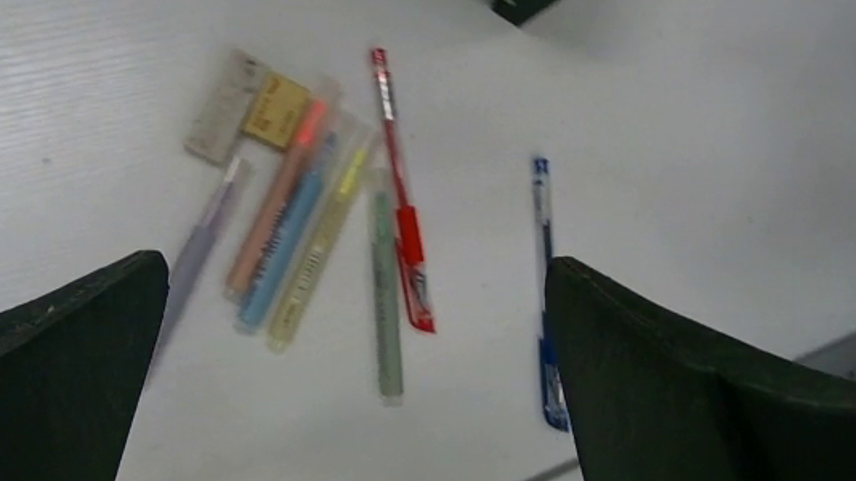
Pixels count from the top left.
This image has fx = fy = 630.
Sideways, where's the blue pen at (545, 230) compared to the fingertips?
Right 10.0 centimetres.
How big is the gap between the gripper tips and the red pen at (399, 202)?
17.5 centimetres.
From this vantage point, how far off is the blue pen at (545, 230)?
34.9 centimetres.
